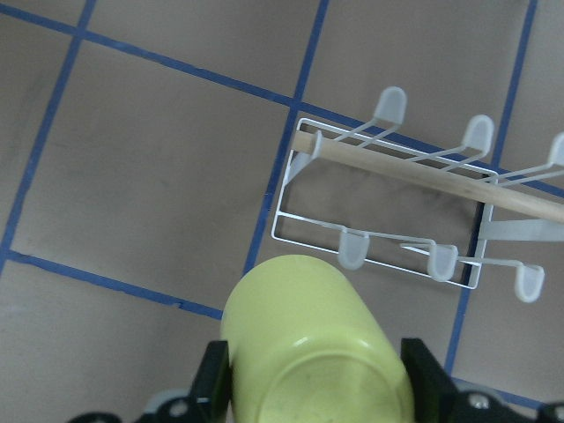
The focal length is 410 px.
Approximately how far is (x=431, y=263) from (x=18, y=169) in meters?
0.401

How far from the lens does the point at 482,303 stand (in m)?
0.452

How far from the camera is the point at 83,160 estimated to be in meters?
0.420

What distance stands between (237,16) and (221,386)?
0.413 m

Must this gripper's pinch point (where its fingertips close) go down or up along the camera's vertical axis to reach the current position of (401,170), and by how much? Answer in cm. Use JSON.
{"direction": "up", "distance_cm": 8.5}

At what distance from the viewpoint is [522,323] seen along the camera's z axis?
17.92 inches

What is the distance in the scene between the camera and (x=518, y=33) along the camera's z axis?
0.476 metres

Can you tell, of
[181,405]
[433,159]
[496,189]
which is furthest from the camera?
[433,159]

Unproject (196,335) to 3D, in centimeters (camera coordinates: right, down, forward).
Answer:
(-9.0, 12.7, 42.1)

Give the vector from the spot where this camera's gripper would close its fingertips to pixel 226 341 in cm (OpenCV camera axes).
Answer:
(-3.3, -1.0, -0.9)

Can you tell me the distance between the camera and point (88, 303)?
0.413m

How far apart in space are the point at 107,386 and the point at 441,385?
1.273 ft

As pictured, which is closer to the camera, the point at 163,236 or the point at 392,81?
the point at 163,236

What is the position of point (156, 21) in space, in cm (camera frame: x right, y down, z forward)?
(-13.6, -20.2, 43.5)

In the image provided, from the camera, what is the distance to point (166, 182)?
42.7 cm

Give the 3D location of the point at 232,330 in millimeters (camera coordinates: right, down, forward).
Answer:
(-20, 46, 159)

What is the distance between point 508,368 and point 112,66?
0.537 metres

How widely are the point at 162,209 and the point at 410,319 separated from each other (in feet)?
0.947

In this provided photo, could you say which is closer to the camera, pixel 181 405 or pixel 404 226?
pixel 181 405

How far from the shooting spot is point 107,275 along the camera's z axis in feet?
1.366

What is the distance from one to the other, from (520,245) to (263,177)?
298 millimetres

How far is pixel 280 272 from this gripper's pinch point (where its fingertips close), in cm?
3.8

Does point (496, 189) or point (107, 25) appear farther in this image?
point (107, 25)

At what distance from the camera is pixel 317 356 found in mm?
119

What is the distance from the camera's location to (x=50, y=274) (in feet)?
1.349

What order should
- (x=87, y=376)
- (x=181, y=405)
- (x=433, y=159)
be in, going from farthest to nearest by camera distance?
1. (x=433, y=159)
2. (x=87, y=376)
3. (x=181, y=405)

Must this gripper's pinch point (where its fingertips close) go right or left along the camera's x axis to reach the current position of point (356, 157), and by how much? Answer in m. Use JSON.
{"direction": "right", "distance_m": 0.036}
